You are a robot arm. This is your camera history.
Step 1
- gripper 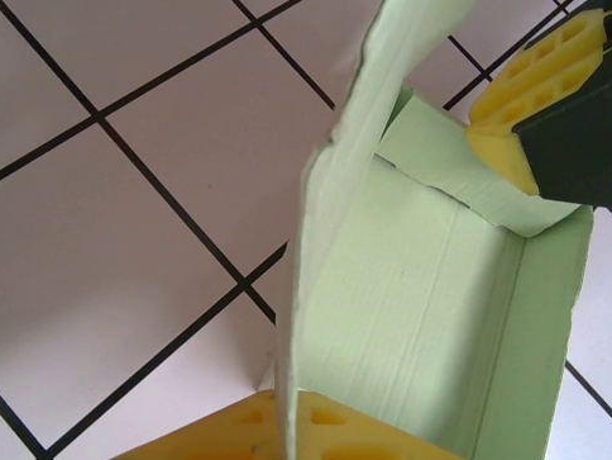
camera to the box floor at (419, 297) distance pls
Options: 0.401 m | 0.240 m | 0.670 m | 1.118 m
0.240 m
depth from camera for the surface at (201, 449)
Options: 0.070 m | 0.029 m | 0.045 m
0.070 m
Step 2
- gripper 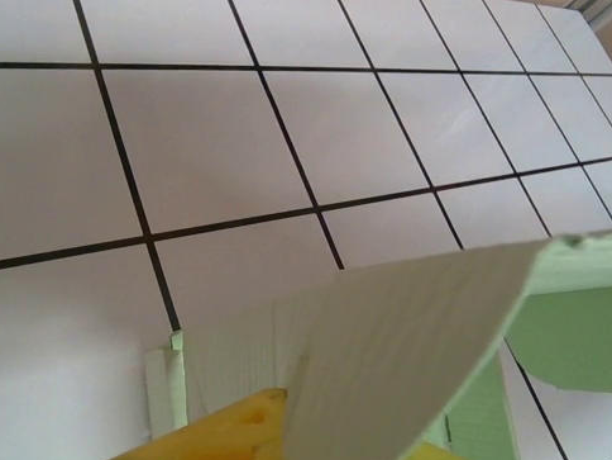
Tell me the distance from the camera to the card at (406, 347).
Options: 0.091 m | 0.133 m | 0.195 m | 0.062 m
0.062 m
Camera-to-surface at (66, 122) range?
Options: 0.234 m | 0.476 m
0.234 m
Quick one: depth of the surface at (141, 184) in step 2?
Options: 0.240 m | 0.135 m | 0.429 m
0.240 m
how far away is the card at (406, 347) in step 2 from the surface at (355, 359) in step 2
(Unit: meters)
0.009 m
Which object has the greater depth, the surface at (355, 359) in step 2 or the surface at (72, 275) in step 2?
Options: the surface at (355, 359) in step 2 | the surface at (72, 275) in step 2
the surface at (72, 275) in step 2
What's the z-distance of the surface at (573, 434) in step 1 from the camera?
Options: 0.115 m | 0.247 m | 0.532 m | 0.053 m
0.247 m
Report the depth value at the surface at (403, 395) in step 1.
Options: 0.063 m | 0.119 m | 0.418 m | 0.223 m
0.223 m
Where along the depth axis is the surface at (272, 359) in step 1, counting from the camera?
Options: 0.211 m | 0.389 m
0.211 m
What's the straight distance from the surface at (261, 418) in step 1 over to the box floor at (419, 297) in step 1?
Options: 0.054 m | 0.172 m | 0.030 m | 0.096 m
0.172 m
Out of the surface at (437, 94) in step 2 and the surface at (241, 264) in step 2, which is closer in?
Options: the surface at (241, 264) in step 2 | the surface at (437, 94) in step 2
the surface at (241, 264) in step 2
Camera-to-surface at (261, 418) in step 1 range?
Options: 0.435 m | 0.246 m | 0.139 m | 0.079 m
0.079 m
